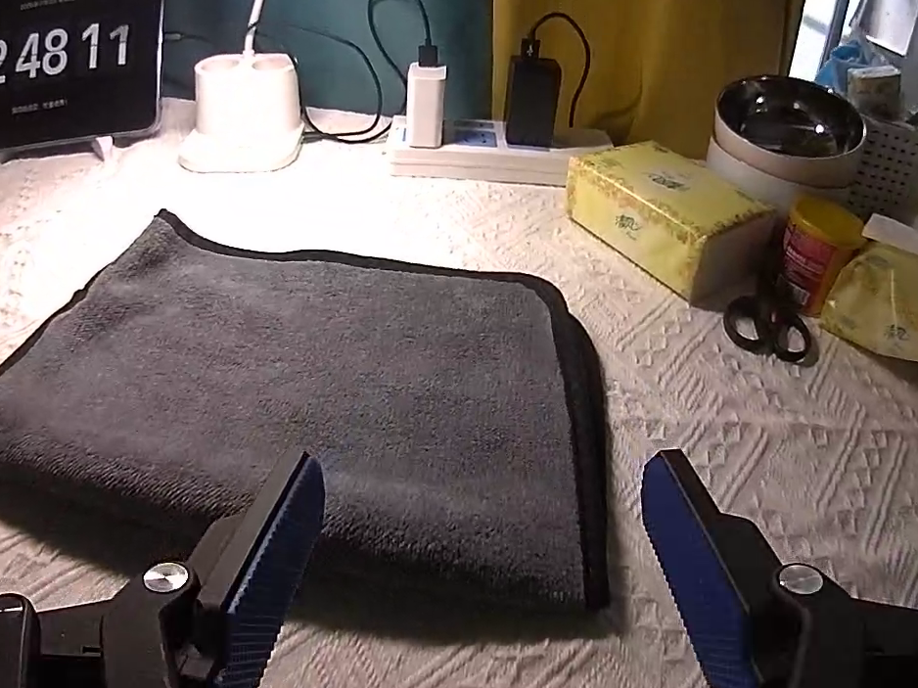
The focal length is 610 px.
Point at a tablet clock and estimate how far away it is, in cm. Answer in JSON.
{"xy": [52, 54], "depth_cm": 42.4}
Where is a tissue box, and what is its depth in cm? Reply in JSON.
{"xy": [656, 205], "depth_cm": 36.3}
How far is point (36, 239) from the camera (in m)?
0.349
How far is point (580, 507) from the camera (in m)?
0.231
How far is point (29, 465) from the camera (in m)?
0.195
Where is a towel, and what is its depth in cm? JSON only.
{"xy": [443, 399], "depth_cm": 27.1}
